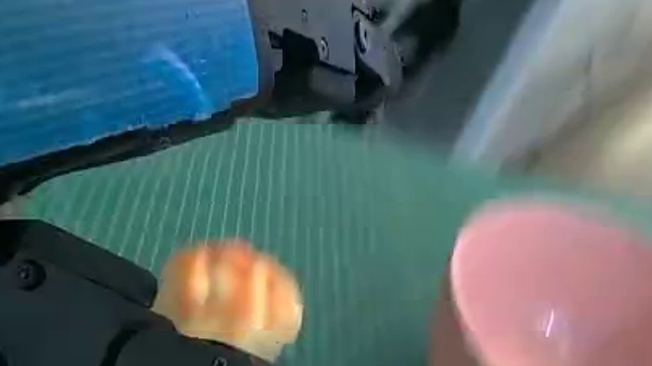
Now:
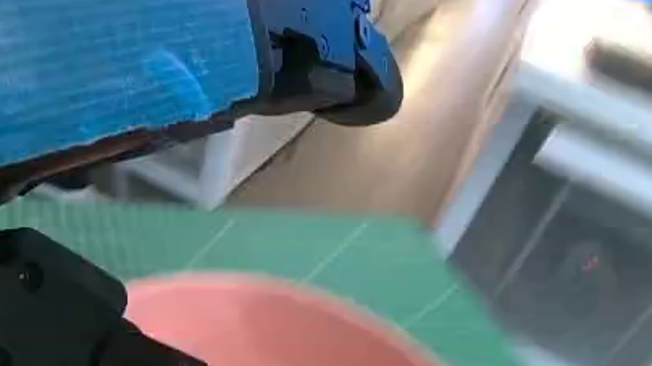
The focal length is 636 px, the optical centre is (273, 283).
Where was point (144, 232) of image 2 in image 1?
[470, 174]
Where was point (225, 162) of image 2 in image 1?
[478, 140]
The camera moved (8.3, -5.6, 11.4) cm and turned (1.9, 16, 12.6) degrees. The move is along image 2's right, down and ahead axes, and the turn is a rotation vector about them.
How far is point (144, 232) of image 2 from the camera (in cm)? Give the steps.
In image 1: (470, 174)
Lens distortion: small
Corrected for the turn = (470, 174) rotated by (-1.9, -16, -12.6) degrees = (263, 180)
Shift in x = 263 − 144 = 119 px
Pixels from centre = 263 − 273 = -10 px
Depth = (focal length × move right − pixels from centre × move ahead) ÷ shift = (636 × 8.3 − (-10) × 11.4) ÷ 119 = (5278.8 − (-114)) ÷ 119 = 5392.8 ÷ 119 = 45.3 cm
